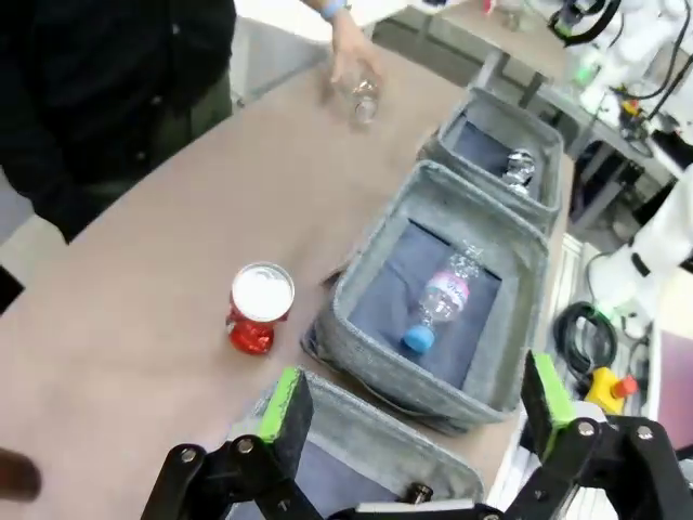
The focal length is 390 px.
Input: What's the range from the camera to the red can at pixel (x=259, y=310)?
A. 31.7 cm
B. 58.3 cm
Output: A. 31.7 cm
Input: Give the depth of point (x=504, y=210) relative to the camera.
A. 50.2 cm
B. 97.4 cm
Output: A. 50.2 cm
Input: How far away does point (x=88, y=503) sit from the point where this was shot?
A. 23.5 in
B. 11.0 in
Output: B. 11.0 in
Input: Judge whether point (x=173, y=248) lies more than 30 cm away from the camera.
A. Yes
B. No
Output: A. Yes
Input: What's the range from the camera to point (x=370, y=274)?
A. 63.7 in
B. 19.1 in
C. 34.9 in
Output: B. 19.1 in
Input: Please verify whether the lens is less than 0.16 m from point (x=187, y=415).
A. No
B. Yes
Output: A. No
